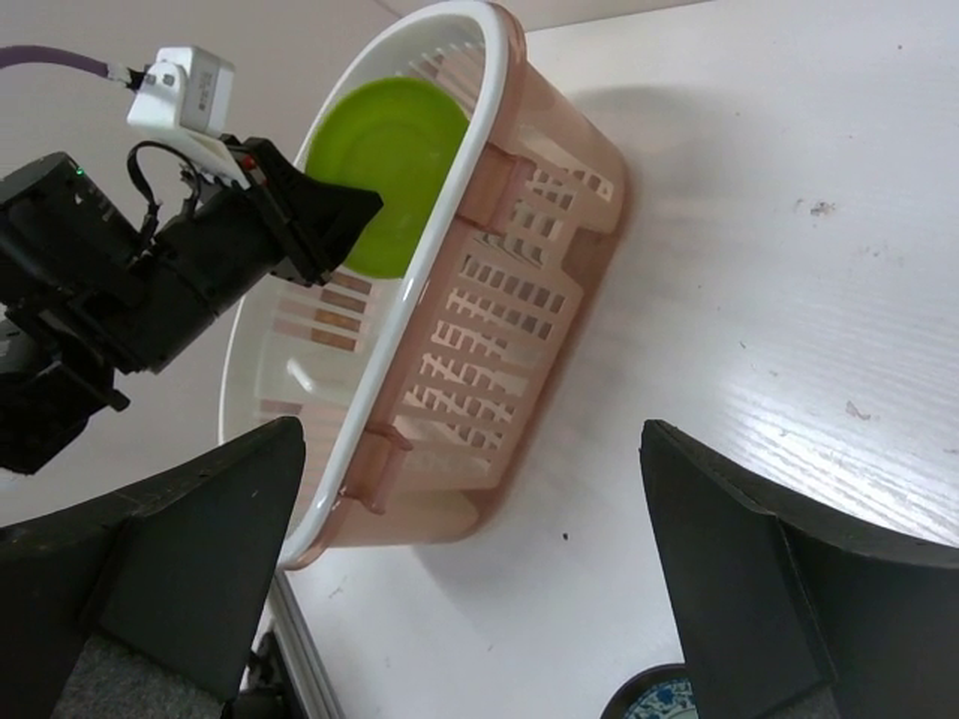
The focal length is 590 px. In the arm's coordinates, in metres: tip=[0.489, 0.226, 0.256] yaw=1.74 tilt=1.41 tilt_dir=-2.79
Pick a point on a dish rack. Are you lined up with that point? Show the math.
Dish rack: pixel (411, 378)
Spot straight below the gripper: (830, 534)
Offset right in the image ≈ -0.164 m
Offset up in the image ≈ 0.095 m
Image right, in the arm's axes = (cos(yaw), sin(yaw)) = (cos(1.74), sin(1.74)) = (-0.168, 0.986)
Image up, in the arm's axes = (-sin(yaw), cos(yaw)) = (-0.986, -0.168)
Move = offset right × image right + offset up × image up = -0.164 × (-0.168, 0.986) + 0.095 × (-0.986, -0.168) = (-0.066, -0.178) m
Goal = tip + move = (0.489, 0.226) + (-0.066, -0.178) = (0.423, 0.048) m
Length of the move = √((-0.066)² + (-0.178)²) = 0.190 m
Lined up (within 0.02 m)? 0.190 ≥ 0.02, so no
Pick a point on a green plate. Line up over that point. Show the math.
Green plate: pixel (391, 138)
Spot straight below the gripper: (830, 534)
Offset right in the image ≈ -0.184 m
Offset up in the image ≈ 0.293 m
Image right, in the arm's axes = (cos(yaw), sin(yaw)) = (cos(1.74), sin(1.74)) = (-0.168, 0.986)
Image up, in the arm's axes = (-sin(yaw), cos(yaw)) = (-0.986, -0.168)
Move = offset right × image right + offset up × image up = -0.184 × (-0.168, 0.986) + 0.293 × (-0.986, -0.168) = (-0.258, -0.231) m
Goal = tip + move = (0.489, 0.226) + (-0.258, -0.231) = (0.231, -0.005) m
Length of the move = √((-0.258)² + (-0.231)²) = 0.346 m
Lined up before the move (within 0.02 m)? 0.346 ≥ 0.02, so no
